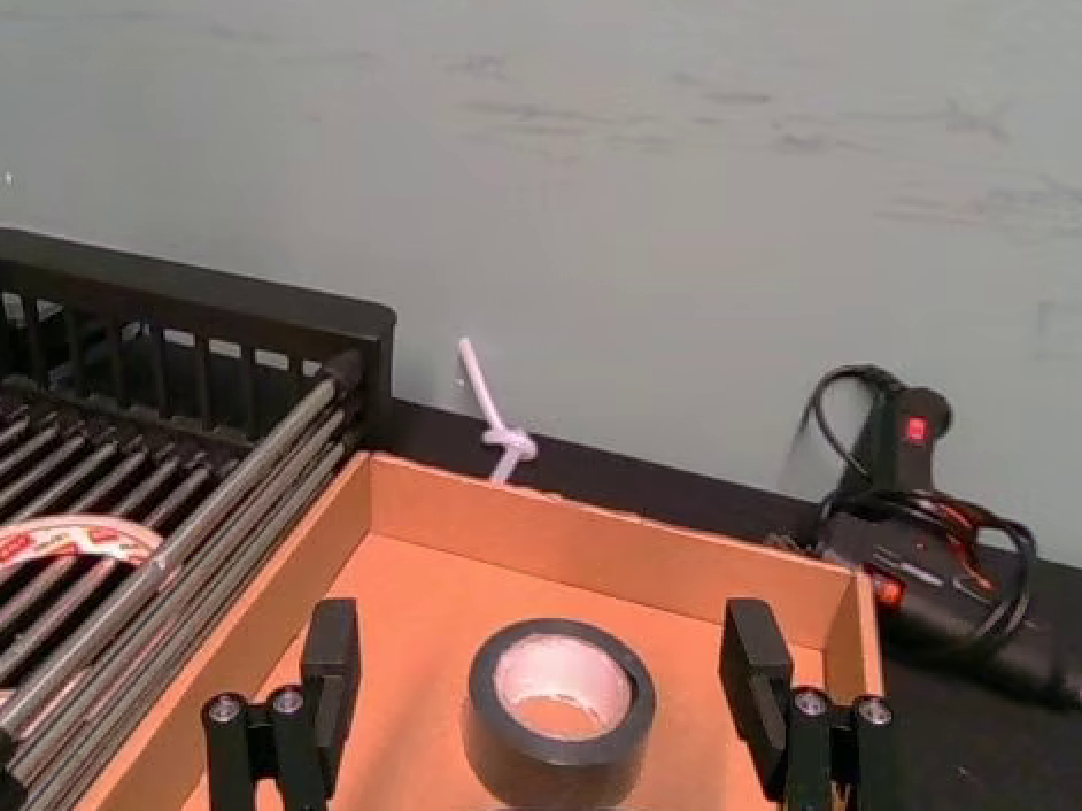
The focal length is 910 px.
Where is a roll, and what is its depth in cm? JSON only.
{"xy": [559, 711], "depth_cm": 30.4}
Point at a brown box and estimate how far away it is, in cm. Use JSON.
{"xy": [446, 559], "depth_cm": 37.3}
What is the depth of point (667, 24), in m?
0.373
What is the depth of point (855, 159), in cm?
37.2
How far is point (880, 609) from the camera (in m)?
0.337
